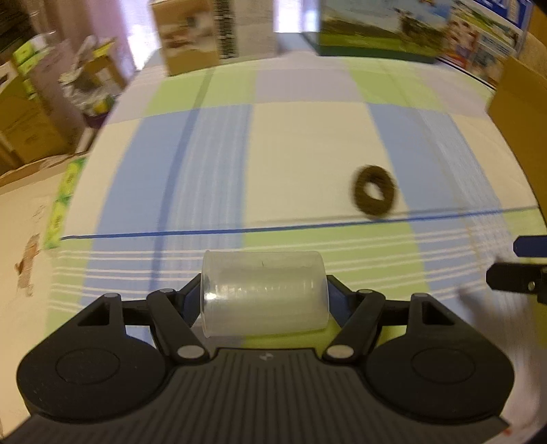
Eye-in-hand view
### How far away from the viewer does the point at (343,31) sit? In mm, please.
~317 millimeters

### Work out how far the point at (59,120) is from the camera's viewpoint. In mm, please.
~640 millimeters

### Is the point at (445,72) at a shallower depth than the point at (150,385)? True or false?
false

### Measure how far the point at (332,83) and the point at (314,289) are from each other. In mm, please.
~295 millimeters

### What's the depth to the point at (135,220)? In mm, please.
~212 millimeters

